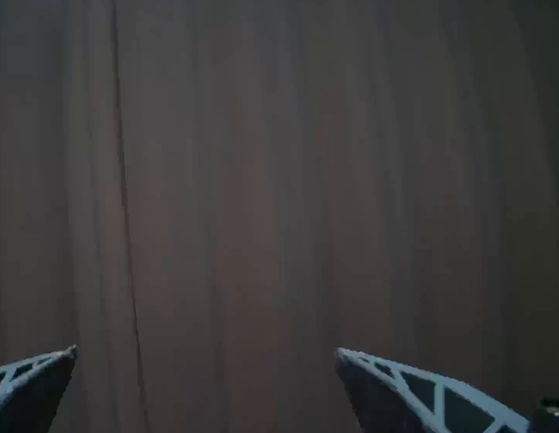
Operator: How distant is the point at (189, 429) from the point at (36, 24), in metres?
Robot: Approximately 1.063 meters.
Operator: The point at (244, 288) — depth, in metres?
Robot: I'd say 0.833 meters.
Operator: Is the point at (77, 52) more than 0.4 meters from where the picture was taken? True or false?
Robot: True
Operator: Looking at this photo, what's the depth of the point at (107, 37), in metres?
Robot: It's 0.851 meters away.
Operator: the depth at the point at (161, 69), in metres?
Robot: Roughly 0.861 meters.
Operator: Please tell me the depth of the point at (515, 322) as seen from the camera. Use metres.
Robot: Somewhere near 0.914 meters.
